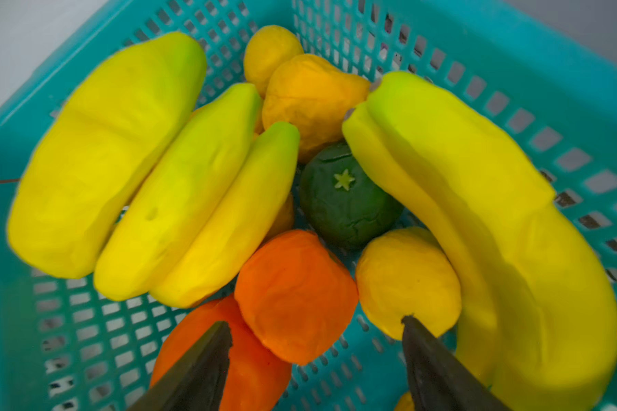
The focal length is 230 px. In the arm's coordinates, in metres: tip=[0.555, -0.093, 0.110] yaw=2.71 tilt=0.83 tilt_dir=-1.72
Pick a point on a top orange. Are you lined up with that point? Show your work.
Top orange: at (295, 295)
Spot straight below the gripper: (323, 321)
Gap right in the image ≈ -0.011 m
Gap up in the image ≈ 0.012 m
Image right, in the arm's axes = (cos(yaw), sin(yaw)) = (cos(2.71), sin(2.71)) = (-0.908, 0.418)
Image up, in the arm's axes = (-sin(yaw), cos(yaw)) = (-0.418, -0.908)
Move = gap right · image right + gap up · image up = -0.011 · (-0.908, 0.418) + 0.012 · (-0.418, -0.908) = (0.005, -0.015) m
Target = tip + move = (0.555, -0.093) + (0.005, -0.015) = (0.560, -0.108) m
Length of the move = √(0.005² + (-0.015)²) = 0.016 m
Lined up (within 0.02 m)? 0.016 < 0.02, so yes
